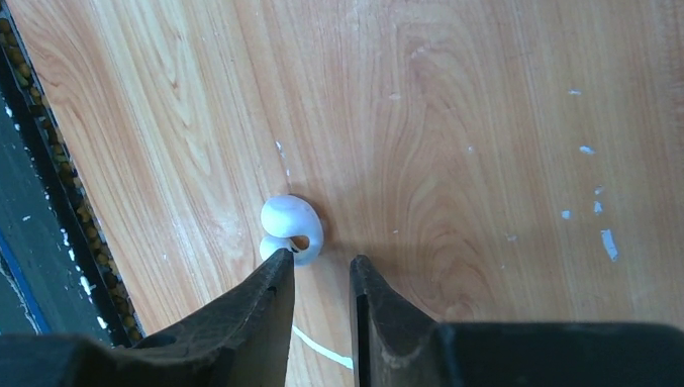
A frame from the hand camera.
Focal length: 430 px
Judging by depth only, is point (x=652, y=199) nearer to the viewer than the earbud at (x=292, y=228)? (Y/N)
Y
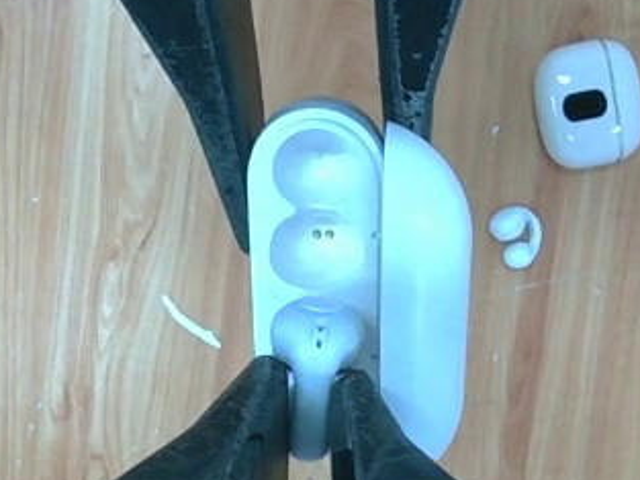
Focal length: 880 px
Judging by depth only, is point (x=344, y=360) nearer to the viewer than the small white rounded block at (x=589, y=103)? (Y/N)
Y
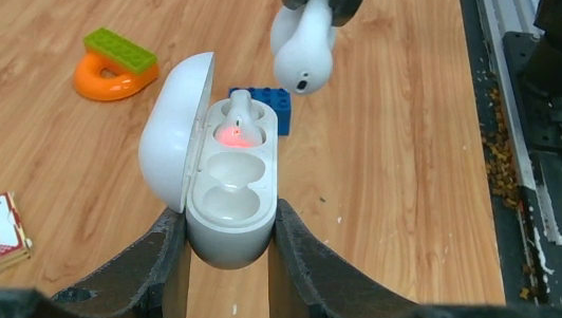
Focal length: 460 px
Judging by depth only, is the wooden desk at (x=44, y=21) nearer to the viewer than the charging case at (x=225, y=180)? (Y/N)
N
